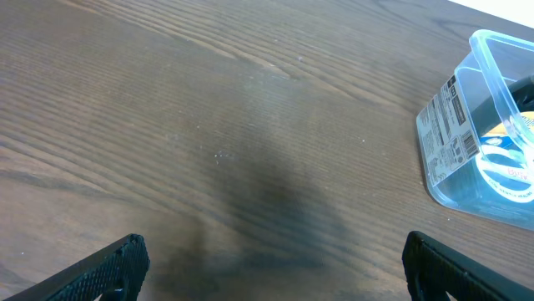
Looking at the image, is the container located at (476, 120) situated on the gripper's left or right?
Going by the photo, right.
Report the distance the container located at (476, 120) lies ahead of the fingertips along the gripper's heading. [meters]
0.120 m along the approach axis.
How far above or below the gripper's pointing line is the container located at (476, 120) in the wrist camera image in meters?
Looks like 0.004 m up.
